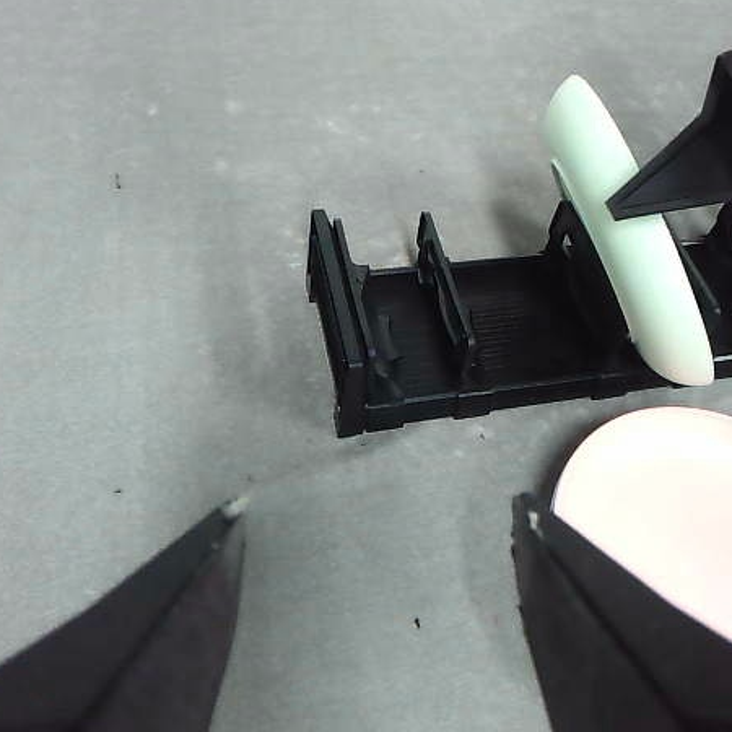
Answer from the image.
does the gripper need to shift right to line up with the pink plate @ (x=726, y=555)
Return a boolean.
True

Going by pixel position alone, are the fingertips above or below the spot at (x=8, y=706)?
In the 2D image, the fingertips are above the spot at (x=8, y=706).

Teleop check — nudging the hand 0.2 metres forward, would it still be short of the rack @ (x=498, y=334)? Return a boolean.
True

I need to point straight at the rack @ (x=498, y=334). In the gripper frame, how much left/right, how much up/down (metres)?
Go 0.080 metres right and 0.099 metres down.

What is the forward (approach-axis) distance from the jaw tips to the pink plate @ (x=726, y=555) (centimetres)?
The pink plate @ (x=726, y=555): 25.7 centimetres.

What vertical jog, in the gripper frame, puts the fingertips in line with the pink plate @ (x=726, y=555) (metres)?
It's 0.197 metres down.

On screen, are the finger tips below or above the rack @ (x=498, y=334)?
The finger tips appear below the rack @ (x=498, y=334) in the 2D image.

